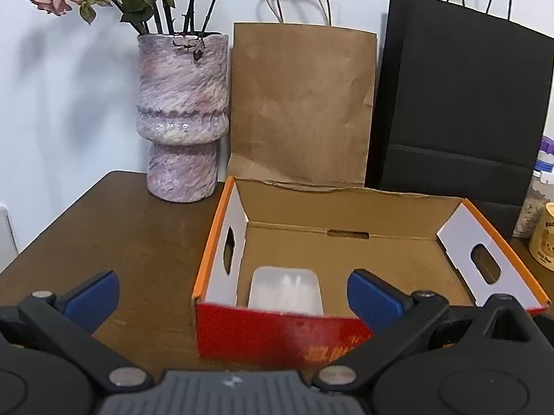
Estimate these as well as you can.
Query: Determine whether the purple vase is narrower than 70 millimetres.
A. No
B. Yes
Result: A. No
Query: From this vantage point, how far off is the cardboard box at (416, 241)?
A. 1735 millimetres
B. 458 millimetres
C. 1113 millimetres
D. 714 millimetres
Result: B. 458 millimetres
